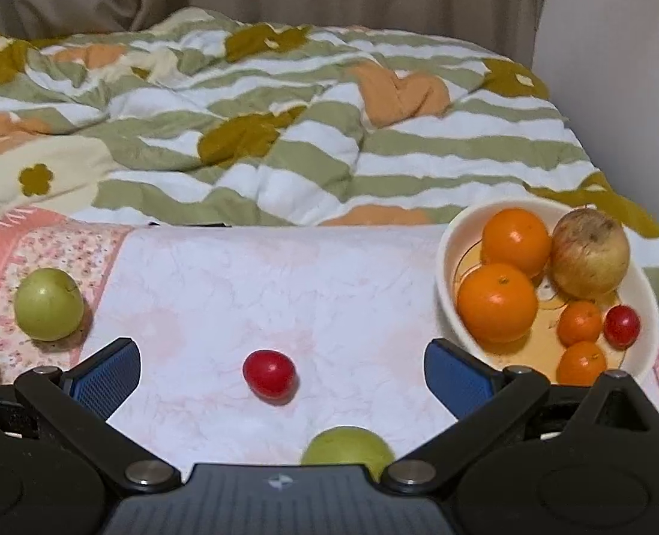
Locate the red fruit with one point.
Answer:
[268, 375]

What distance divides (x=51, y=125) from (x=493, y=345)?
88.6cm

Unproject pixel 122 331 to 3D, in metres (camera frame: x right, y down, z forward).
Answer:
(-0.149, 0.048, 0.300)

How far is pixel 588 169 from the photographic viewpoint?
718 mm

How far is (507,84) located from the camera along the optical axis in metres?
0.94

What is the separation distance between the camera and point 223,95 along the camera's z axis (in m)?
0.86

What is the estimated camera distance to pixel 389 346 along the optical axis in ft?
1.01

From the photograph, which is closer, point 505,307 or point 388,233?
point 505,307

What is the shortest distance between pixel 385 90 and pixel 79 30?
97.6 cm

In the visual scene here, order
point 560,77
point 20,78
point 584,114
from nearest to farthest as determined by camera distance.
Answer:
point 20,78
point 584,114
point 560,77

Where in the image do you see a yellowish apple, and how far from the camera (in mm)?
[589, 252], 296 mm

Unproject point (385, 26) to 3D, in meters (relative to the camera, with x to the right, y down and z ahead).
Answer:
(0.194, -0.758, 1.275)

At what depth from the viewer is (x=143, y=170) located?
2.267 ft

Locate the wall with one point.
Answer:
[645,18]

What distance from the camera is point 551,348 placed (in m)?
0.30

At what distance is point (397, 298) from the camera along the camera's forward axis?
334mm

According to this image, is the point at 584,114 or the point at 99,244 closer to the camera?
the point at 99,244

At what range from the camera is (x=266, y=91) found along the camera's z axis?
85.3 cm

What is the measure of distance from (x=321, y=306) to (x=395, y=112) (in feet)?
2.02

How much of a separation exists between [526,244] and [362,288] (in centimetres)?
13.0

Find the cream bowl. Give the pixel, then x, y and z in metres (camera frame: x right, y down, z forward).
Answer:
(447, 264), at (0.087, -0.002, 0.324)
